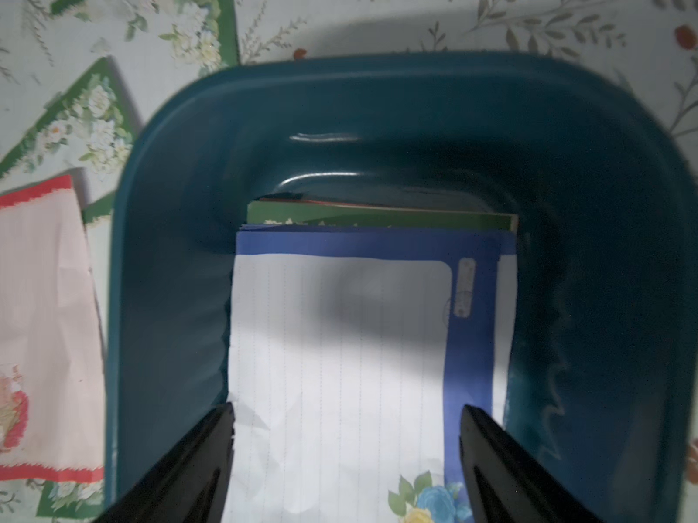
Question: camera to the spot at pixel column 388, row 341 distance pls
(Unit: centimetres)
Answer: 13.2 centimetres, roughly.

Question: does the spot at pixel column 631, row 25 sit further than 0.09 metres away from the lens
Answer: yes

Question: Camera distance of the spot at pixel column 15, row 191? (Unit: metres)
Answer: Estimated at 0.193 metres.

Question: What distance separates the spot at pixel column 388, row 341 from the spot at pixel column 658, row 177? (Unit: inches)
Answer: About 3.9 inches apart.

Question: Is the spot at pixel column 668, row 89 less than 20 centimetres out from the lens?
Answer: yes

